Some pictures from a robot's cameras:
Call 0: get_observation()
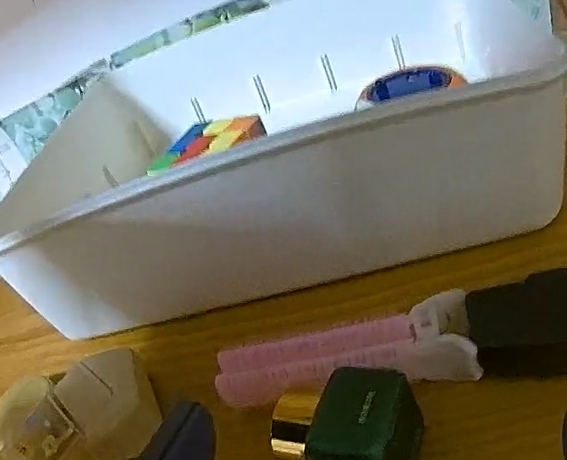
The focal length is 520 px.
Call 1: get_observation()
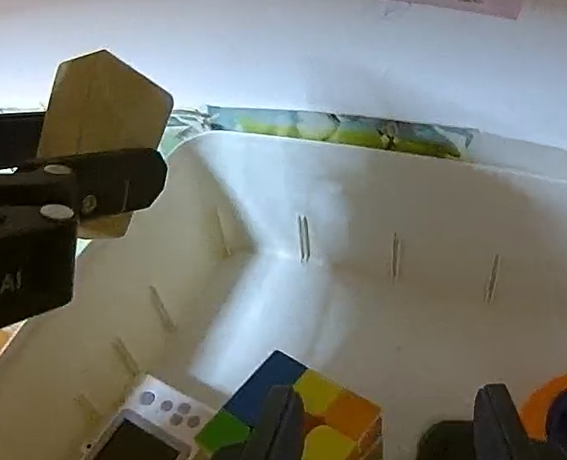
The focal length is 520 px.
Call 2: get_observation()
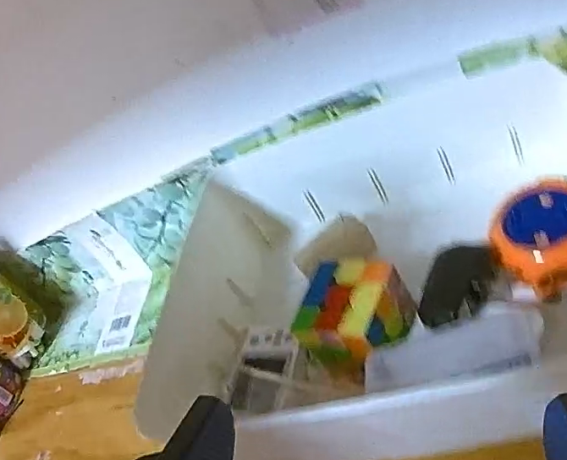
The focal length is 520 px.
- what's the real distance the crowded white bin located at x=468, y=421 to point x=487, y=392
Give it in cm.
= 3.3
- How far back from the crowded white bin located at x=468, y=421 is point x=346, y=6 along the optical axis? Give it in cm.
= 10.8
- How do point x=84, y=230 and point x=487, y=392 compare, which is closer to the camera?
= point x=487, y=392
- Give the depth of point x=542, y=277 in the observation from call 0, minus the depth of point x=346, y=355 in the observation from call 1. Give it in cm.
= -9.7
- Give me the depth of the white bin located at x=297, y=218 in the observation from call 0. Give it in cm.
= 22.0
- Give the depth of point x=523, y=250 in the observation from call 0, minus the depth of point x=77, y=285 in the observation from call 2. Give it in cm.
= -39.4
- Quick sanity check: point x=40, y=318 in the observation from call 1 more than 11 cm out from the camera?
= Yes.
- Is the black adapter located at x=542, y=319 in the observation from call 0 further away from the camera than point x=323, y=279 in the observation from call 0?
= No.
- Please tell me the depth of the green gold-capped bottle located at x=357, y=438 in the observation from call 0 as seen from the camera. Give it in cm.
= 14.1
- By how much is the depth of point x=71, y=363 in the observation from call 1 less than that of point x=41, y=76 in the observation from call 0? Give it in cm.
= 20.9
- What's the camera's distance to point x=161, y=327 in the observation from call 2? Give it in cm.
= 33.9
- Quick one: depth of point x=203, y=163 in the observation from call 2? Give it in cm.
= 44.7
